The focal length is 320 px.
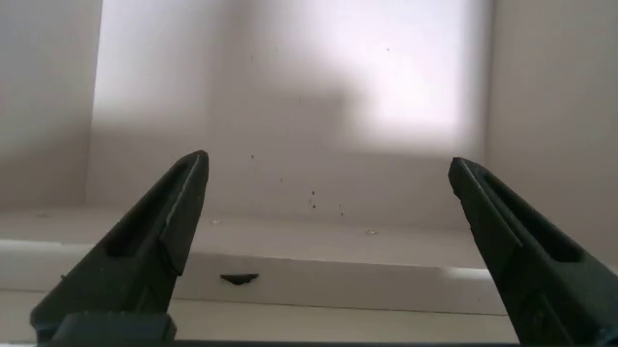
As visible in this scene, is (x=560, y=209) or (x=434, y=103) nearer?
(x=560, y=209)

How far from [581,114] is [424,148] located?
108 millimetres

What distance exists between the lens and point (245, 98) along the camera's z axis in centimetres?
26.6

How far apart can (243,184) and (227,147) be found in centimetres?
3.3

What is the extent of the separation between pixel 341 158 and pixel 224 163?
9.7 cm

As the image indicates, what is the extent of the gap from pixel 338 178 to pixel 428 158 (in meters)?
0.078

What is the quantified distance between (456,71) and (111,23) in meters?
0.292

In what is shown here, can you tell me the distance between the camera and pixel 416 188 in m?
0.270

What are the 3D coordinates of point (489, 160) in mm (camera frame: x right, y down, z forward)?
(147, -11, 258)

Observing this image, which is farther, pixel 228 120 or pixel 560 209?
pixel 228 120

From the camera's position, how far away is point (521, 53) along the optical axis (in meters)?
0.229

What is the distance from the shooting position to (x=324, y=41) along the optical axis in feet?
0.883

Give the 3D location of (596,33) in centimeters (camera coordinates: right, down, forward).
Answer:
(15.7, -7.7, 17.4)

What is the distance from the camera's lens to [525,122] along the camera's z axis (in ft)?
0.728

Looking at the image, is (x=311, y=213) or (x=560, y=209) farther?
(x=311, y=213)

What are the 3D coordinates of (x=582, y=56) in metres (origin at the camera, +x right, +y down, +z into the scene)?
(0.156, -0.067, 0.181)

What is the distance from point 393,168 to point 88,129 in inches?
9.97

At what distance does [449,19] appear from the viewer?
0.274 metres

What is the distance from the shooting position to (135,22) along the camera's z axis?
0.258 meters

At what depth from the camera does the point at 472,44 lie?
0.895ft

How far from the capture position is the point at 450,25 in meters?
0.274
